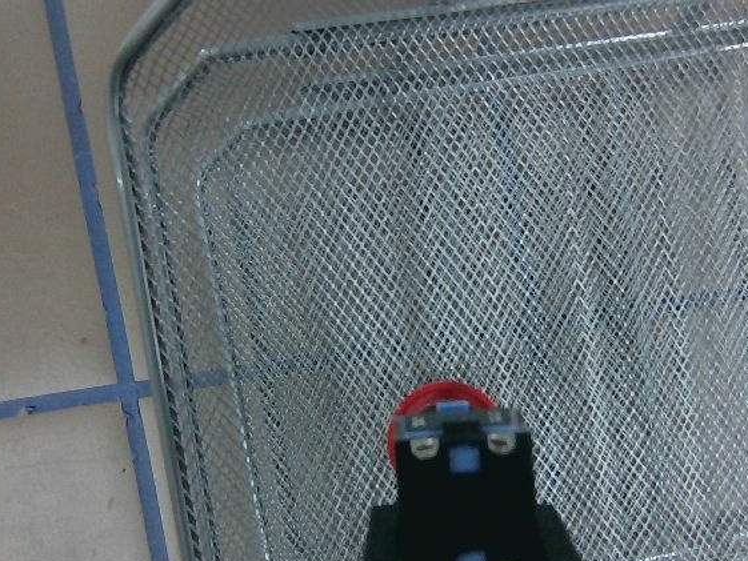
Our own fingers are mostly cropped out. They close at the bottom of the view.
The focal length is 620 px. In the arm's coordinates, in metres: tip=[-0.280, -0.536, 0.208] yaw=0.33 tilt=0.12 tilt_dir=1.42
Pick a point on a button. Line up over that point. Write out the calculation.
Button: at (456, 467)
Going straight down, the gripper lands at: (462, 543)
Gap right in the image ≈ -0.004 m
Gap up in the image ≈ 0.027 m
Image right, in the arm's axes = (cos(yaw), sin(yaw)) = (cos(0.33), sin(0.33)) = (0.946, 0.324)
Image up, in the arm's axes = (-sin(yaw), cos(yaw)) = (-0.324, 0.946)
Move = gap right × image right + gap up × image up = -0.004 × (0.946, 0.324) + 0.027 × (-0.324, 0.946) = (-0.013, 0.024) m
New position = tip + move = (-0.280, -0.536) + (-0.013, 0.024) = (-0.293, -0.512) m
Length of the move = √((-0.013)² + 0.024²) = 0.027 m
Lined up to begin with (within 0.02 m)? 0.027 ≥ 0.02, so no
